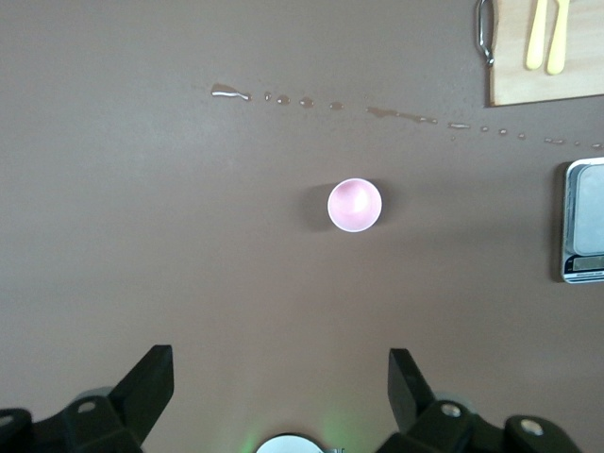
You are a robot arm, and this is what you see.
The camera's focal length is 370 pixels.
From where the picture was taken, the scale at (583, 197) is about 55.6 centimetres away.
The breadth of the pink cup is about 8.3 centimetres.
The pink cup sits 59.9 centimetres from the camera.
